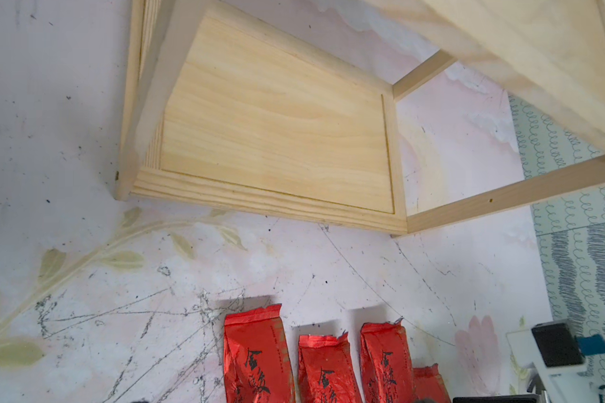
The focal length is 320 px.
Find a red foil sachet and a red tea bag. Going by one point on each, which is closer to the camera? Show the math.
Red foil sachet: pixel (387, 378), depth ~ 31.3 cm
Red tea bag: pixel (256, 360), depth ~ 24.9 cm
Depths: 24.9 < 31.3
Closer to the camera: red tea bag
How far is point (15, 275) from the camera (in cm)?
19.9
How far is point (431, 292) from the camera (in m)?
0.41
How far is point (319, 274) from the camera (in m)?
0.32
